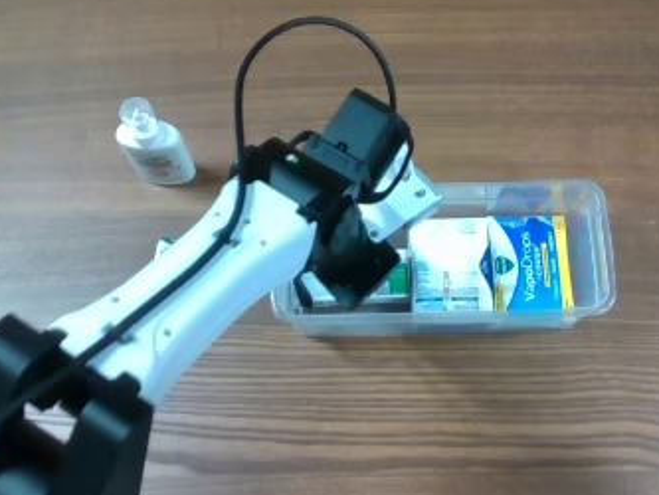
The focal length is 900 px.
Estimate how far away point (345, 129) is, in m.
0.652
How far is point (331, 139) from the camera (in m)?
0.652
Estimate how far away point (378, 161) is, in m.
0.673
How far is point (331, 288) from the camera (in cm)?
75.9
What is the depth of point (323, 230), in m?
0.594
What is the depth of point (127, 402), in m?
0.435
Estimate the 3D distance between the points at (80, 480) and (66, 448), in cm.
5.7
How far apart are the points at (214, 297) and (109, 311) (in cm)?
5.8
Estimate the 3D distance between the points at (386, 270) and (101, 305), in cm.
31.8
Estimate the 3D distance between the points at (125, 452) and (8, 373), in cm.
7.0
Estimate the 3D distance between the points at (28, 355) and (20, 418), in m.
0.069
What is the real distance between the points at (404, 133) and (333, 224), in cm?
12.5
